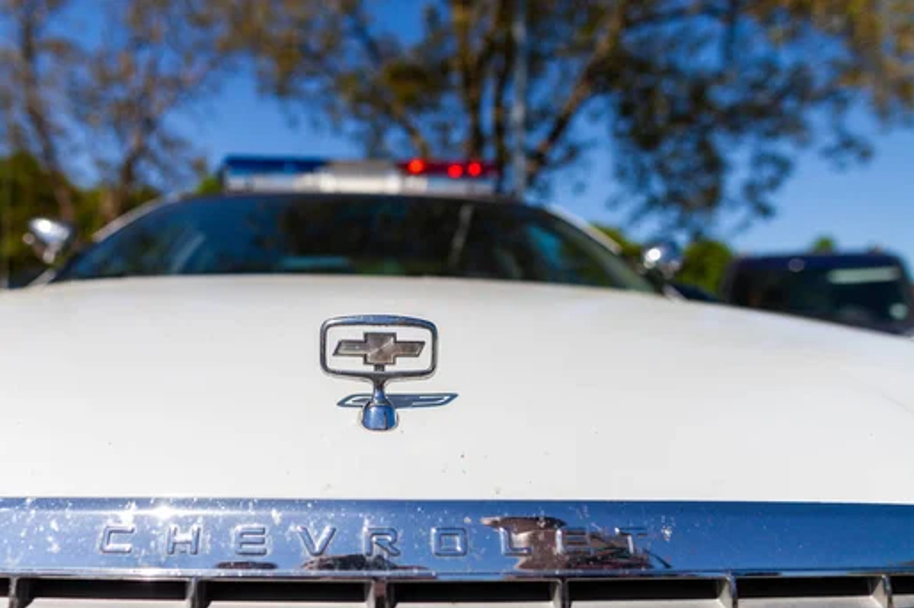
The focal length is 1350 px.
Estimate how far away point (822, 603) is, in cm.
232.1
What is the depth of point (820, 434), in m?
2.397
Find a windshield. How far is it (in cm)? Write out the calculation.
Location: (356, 239)
Endpoints: (73, 260), (649, 287)
Span in the image = √((649 − 73)² + (287 − 260)²) = 577 px
Real span ≈ 151.8 cm
Depth = focal length × real span / span in the image = 1350 × 151.8 / 577 = 355.2 cm
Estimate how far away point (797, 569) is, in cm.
230.1
